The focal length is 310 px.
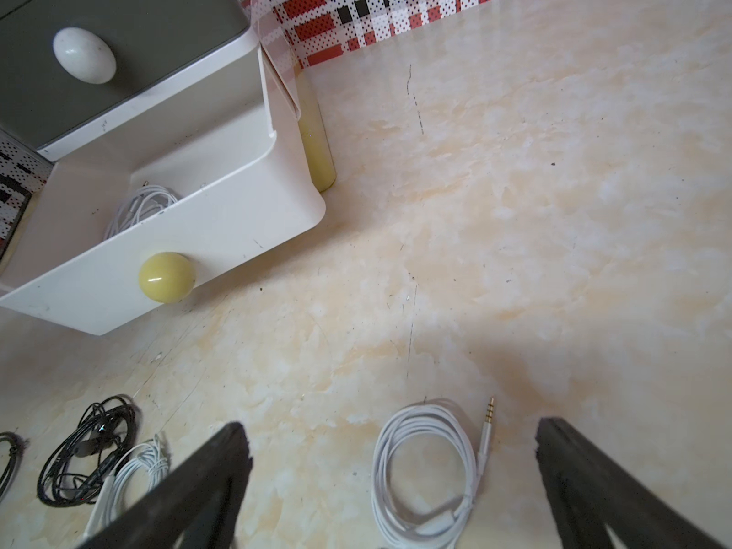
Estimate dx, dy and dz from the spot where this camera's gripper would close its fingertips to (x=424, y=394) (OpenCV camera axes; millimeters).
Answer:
(32, 26, 111)

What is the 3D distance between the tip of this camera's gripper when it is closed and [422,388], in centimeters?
11.9

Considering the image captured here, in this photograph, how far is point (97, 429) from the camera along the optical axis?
287 millimetres

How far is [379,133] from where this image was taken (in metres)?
0.366

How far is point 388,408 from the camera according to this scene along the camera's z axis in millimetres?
211

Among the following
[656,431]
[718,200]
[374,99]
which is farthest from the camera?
[374,99]

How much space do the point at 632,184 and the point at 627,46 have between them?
0.592 ft

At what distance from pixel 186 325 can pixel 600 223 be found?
37.9cm

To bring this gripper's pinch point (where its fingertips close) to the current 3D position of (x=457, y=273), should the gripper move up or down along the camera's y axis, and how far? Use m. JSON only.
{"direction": "up", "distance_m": 0.050}

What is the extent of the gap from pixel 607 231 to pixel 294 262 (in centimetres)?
26.8

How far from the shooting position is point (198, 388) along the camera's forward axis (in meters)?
0.280

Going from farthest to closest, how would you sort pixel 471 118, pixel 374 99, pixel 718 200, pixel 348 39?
pixel 348 39, pixel 374 99, pixel 471 118, pixel 718 200

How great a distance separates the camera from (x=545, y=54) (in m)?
0.329

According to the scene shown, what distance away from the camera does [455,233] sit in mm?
259

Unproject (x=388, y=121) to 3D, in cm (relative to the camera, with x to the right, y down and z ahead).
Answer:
(2.9, -17.6, 37.4)

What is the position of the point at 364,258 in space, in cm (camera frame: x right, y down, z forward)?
(0.0, -1.4, 28.3)

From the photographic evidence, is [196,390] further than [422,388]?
Yes

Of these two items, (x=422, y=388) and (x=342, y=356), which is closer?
(x=422, y=388)

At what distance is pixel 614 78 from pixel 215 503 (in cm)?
41.4

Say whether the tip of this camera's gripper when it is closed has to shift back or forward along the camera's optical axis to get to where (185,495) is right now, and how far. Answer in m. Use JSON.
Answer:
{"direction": "back", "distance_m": 0.019}

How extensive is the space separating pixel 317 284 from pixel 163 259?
122 mm

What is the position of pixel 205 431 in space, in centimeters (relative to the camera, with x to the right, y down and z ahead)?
(-12.6, 11.6, 25.7)

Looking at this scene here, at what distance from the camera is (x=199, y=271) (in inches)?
8.65

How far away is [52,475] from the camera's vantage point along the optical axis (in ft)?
0.945

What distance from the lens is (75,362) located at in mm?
358

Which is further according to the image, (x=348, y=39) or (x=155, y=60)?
(x=348, y=39)

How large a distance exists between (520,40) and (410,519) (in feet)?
1.545
